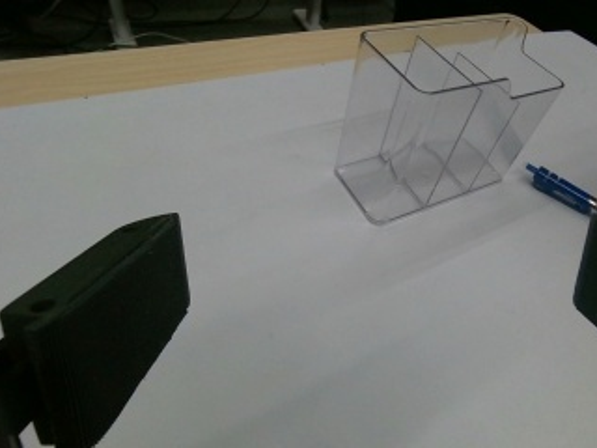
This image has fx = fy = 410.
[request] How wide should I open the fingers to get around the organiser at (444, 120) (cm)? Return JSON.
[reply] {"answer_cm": 13.7}
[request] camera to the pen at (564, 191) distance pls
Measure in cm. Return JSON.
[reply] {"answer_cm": 31.3}
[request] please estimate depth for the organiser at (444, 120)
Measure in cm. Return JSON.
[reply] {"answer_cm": 21.2}
